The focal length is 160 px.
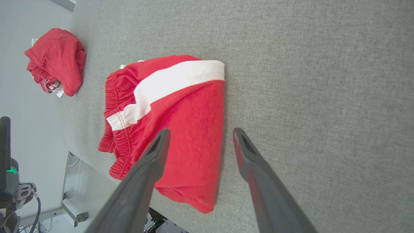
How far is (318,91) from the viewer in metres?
0.13

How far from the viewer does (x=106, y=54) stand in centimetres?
28.7

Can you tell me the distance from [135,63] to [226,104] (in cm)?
11.8

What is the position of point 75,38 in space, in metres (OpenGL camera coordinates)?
(-0.272, 0.161, -0.319)

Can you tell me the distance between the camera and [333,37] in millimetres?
130

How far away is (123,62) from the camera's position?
0.26 metres

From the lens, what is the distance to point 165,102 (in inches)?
6.45

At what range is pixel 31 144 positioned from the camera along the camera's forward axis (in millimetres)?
696

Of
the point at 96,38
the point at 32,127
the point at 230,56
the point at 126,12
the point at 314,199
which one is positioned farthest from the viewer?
the point at 32,127

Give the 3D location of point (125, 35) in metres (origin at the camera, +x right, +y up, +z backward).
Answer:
(-0.136, 0.135, -0.263)

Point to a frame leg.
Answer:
(69, 213)

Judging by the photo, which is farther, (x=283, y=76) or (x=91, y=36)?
(x=91, y=36)

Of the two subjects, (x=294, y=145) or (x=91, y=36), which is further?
(x=91, y=36)

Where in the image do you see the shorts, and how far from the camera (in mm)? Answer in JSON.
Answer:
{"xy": [181, 106], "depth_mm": 163}

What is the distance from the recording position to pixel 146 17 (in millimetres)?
242

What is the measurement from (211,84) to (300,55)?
84 millimetres

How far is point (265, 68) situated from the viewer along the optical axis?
15.3cm

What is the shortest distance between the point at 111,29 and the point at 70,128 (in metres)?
0.25

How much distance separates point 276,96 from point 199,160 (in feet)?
0.32
